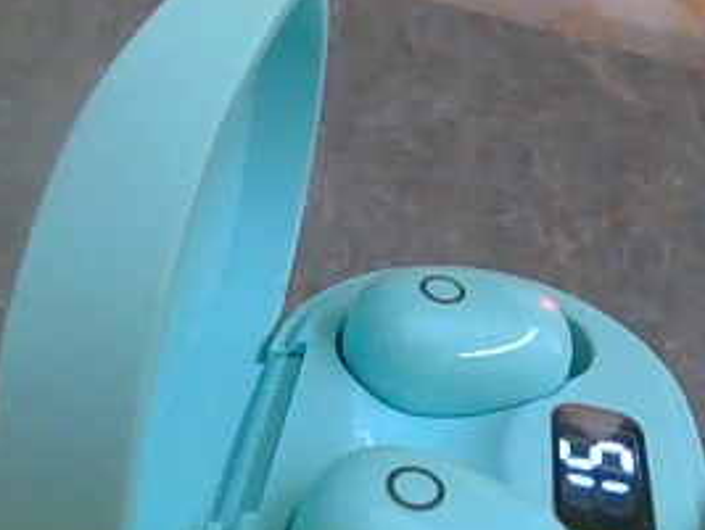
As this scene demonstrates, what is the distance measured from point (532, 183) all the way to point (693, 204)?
0.10 m

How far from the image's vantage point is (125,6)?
67.4cm

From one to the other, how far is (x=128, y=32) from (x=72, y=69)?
0.05m

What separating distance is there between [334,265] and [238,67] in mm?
470

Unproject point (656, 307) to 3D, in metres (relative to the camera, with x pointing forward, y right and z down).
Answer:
(0.535, 0.159, 0.022)

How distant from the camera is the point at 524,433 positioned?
3.45 inches

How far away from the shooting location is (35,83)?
61.0 centimetres

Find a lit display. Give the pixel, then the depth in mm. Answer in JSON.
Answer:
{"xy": [600, 475], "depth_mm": 85}

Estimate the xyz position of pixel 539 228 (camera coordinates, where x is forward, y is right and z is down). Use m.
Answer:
(0.567, 0.104, -0.021)

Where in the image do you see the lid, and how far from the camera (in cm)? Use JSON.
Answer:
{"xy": [151, 344], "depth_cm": 5.2}

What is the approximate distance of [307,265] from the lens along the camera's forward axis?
0.53 meters

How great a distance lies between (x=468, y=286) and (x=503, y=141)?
0.53 m

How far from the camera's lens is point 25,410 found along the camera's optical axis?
5.4 cm

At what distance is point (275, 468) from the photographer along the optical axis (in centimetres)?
8.0

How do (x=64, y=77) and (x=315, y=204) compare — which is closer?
(x=315, y=204)

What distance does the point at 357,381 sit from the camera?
0.09 m

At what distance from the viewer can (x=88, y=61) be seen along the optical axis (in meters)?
0.63

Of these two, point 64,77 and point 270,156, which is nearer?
point 270,156

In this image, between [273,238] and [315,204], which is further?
[315,204]
